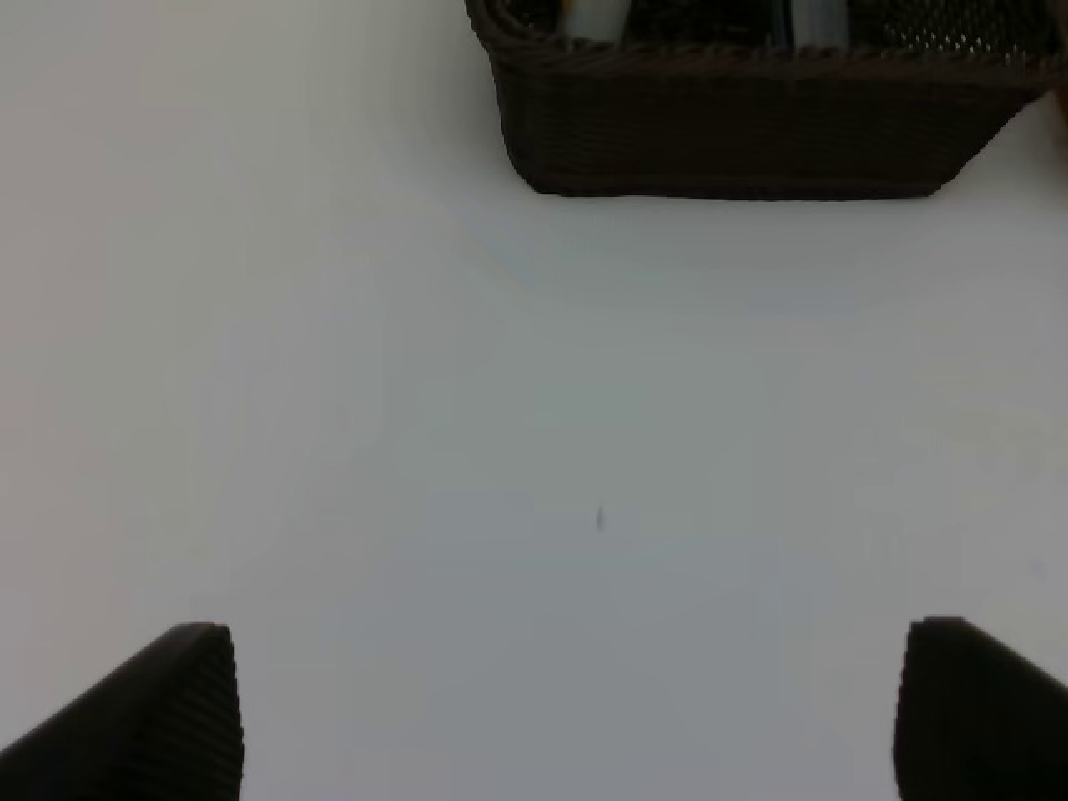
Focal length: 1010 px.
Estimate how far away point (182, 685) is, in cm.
10.5
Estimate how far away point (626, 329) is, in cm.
48.2
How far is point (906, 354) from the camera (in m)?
0.494
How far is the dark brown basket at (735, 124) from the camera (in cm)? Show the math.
True size ≈ 24.7 cm
Edges: (498, 100), (1033, 100)
Apparent size = 1033 − 498 = 535 px
Distance from the camera = focal length × true size ÷ apparent size = 1010 × 24.7 ÷ 535 = 46.6 cm
